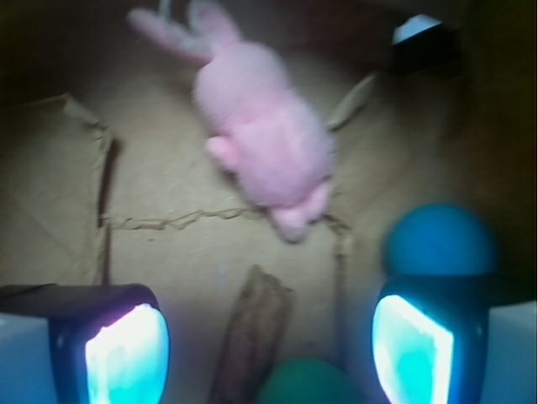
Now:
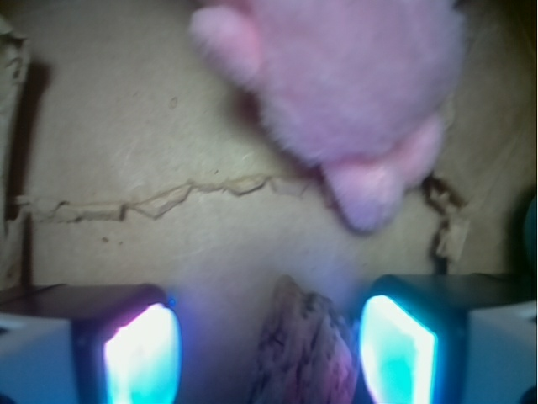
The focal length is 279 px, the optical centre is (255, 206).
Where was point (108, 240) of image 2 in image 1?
[153, 240]
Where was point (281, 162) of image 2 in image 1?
[249, 202]
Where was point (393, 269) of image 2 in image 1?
[308, 263]
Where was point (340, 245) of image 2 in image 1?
[280, 248]
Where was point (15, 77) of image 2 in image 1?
[102, 148]
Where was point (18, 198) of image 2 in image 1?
[103, 215]
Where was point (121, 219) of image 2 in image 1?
[161, 229]
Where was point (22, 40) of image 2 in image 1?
[106, 127]
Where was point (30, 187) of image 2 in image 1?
[110, 209]
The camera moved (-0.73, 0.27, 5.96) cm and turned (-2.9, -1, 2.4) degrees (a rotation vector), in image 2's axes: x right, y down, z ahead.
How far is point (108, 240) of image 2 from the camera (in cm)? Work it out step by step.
In image 1: (153, 240)
Lens distortion: small
Corrected for the turn = (153, 240) rotated by (2.9, 1, -2.4) degrees = (160, 230)
Parallax in x = 160 - 108 = 52 px
Pixels from centre = 160 - 255 = -95 px
Depth = (focal length * move right - pixels from centre * move ahead) / parallax = (279 * (-0.73) - (-95) * 5.96) / 52 = (-203.67 - (-566.2)) / 52 = 362.53 / 52 = 7.0 cm
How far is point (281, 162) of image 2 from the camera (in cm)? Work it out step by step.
In image 1: (249, 202)
Lens distortion: small
Corrected for the turn = (249, 202) rotated by (2.9, 1, -2.4) degrees = (253, 188)
Parallax in x = 253 - 281 = -28 px
Pixels from centre = 253 - 255 = -2 px
Depth = (focal length * move right - pixels from centre * move ahead) / parallax = (279 * (-0.73) - (-2) * 5.96) / (-28) = (-203.67 - (-11.92)) / (-28) = -191.75 / (-28) = 6.8 cm
